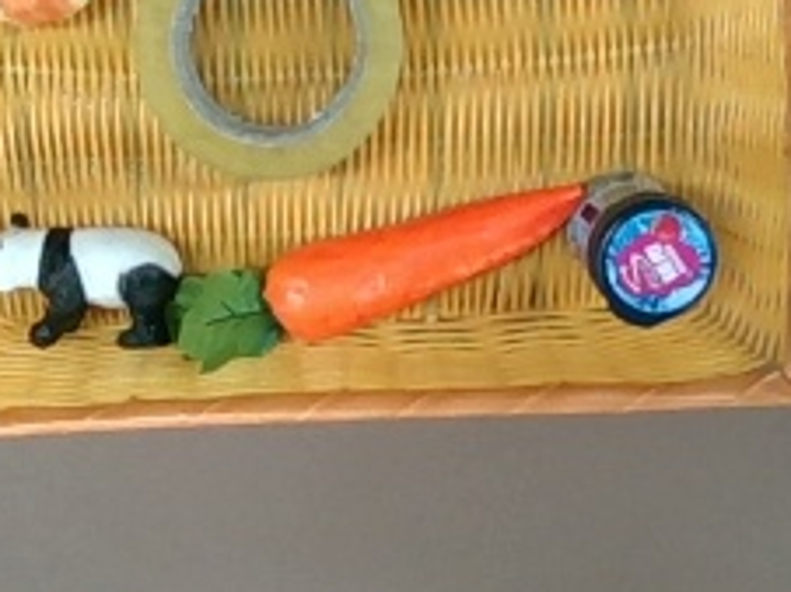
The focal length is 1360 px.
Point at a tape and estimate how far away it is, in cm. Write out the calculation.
Location: (225, 138)
Edges: (134, 40), (400, 40)
Span in pixels = 400 - 134 = 266 px
Real span ≈ 11.0 cm
Depth = focal length * real span / span in pixels = 1360 * 11.0 / 266 = 56.2 cm
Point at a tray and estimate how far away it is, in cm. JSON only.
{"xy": [677, 68], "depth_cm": 59.8}
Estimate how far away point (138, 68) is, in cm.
55.8
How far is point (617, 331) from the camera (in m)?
0.593
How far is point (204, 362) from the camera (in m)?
0.585
